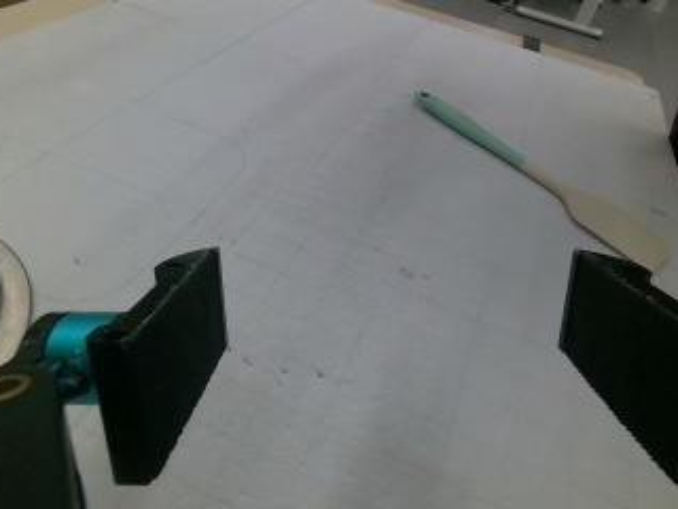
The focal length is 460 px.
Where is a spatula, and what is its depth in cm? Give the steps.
Pixel: (600, 217)
Opposite edges: (416, 94), (665, 260)
Size in the image = √((665 − 416)² + (260 − 94)²) = 299 px
True size ≈ 20.6 cm
Distance = focal length × true size / size in the image = 460 × 20.6 / 299 = 31.7 cm
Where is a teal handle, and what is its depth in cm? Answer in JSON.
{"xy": [435, 107], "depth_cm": 35.1}
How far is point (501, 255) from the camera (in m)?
0.258
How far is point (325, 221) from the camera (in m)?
0.255
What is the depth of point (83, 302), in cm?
19.6
